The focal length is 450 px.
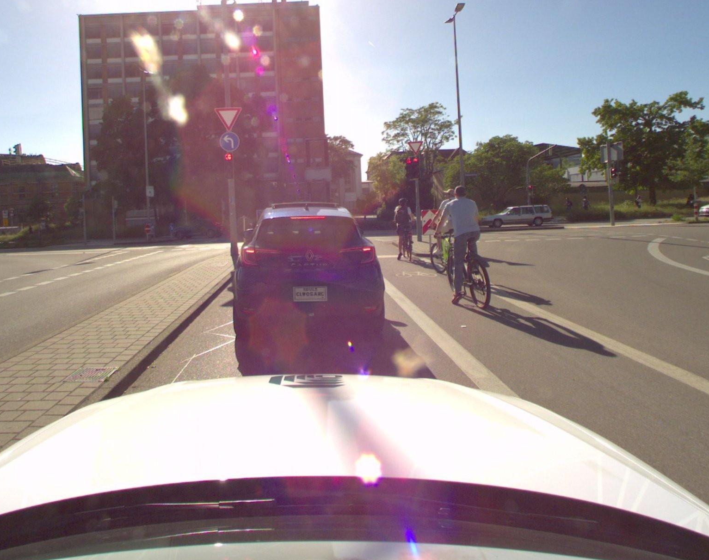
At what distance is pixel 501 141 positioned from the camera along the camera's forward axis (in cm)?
4455

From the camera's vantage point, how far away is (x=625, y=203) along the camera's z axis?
48.2 metres

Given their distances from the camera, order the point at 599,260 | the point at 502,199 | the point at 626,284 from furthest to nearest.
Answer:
1. the point at 502,199
2. the point at 599,260
3. the point at 626,284

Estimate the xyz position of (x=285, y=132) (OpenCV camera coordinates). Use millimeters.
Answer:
(-12459, -25609, 75646)

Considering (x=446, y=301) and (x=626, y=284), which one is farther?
(x=626, y=284)

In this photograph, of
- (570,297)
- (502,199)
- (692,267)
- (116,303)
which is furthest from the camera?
(502,199)

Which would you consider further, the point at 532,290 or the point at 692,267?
the point at 692,267

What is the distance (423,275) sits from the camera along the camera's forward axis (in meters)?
10.00

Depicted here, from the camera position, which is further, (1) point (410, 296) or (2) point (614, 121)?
(2) point (614, 121)

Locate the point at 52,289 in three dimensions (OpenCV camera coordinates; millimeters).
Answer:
(-6534, 239, 9123)

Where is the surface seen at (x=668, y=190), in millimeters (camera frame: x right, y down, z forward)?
(33566, -9974, 52347)

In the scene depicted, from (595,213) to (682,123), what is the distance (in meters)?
17.5

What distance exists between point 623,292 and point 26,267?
16.8 m

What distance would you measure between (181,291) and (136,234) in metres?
40.7

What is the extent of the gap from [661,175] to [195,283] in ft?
160

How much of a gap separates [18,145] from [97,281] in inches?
838

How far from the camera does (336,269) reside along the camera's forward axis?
199 inches

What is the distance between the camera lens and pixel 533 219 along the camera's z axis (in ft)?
110

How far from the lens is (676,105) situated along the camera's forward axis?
47.1m

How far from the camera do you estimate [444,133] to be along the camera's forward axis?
68.5 metres

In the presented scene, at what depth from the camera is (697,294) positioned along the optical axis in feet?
26.6

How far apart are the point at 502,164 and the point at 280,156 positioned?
4439 centimetres

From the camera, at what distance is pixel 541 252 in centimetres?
1408
